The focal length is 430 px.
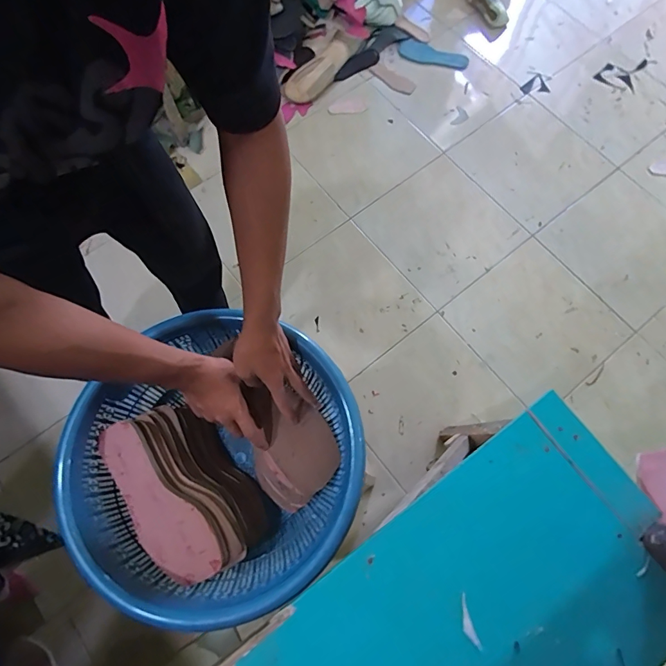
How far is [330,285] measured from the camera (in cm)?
128.4

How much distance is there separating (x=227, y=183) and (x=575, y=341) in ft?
3.746

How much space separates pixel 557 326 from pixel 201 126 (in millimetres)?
1315

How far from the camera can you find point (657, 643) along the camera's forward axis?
1.519 feet

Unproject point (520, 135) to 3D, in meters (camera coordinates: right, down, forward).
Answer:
(0.664, -0.698, 1.509)

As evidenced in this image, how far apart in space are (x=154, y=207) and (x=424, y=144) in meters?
1.131

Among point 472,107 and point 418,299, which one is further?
point 472,107

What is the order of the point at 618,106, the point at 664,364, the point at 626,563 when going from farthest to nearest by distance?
1. the point at 618,106
2. the point at 664,364
3. the point at 626,563

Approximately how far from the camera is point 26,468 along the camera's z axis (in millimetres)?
1118

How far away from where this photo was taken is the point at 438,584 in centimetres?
49.1

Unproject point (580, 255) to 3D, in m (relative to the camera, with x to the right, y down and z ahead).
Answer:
(0.768, -0.241, 1.322)

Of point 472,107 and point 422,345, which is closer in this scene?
point 422,345

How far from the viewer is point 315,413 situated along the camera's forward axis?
2.053 ft

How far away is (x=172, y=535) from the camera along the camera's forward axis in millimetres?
564

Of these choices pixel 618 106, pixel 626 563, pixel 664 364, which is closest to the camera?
pixel 626 563

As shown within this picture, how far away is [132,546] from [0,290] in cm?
40.4

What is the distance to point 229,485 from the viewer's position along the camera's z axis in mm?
671

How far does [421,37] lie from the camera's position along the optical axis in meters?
1.624

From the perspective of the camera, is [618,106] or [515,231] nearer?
[515,231]

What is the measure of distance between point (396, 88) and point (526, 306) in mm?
933

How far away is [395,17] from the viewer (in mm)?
1617

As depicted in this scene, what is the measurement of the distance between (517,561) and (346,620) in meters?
0.210

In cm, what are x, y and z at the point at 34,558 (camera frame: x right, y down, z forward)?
(-73.4, 55.4, 104.7)
